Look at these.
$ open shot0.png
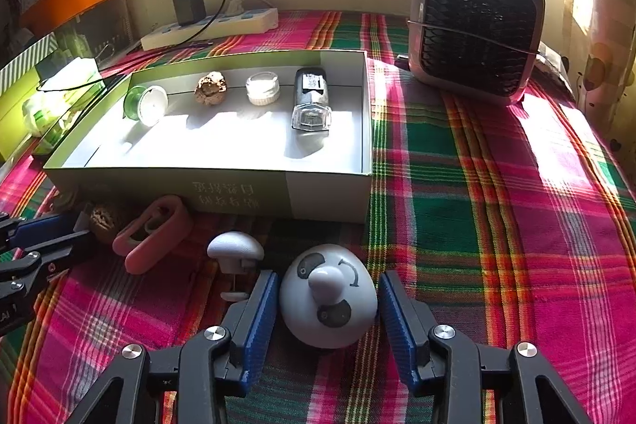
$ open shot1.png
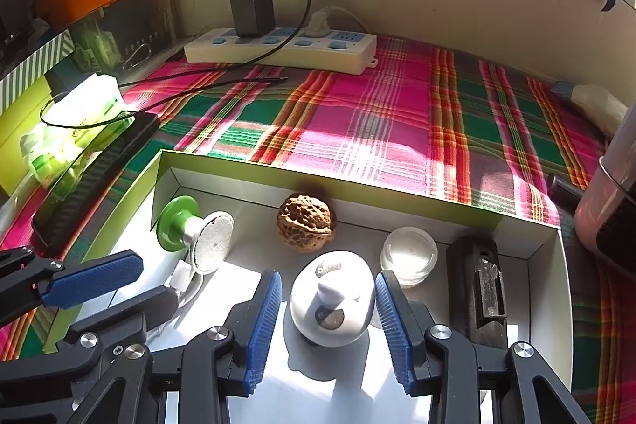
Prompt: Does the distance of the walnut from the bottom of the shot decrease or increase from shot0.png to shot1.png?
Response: decrease

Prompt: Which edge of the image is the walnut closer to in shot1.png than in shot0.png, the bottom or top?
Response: bottom

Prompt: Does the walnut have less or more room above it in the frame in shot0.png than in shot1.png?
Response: less

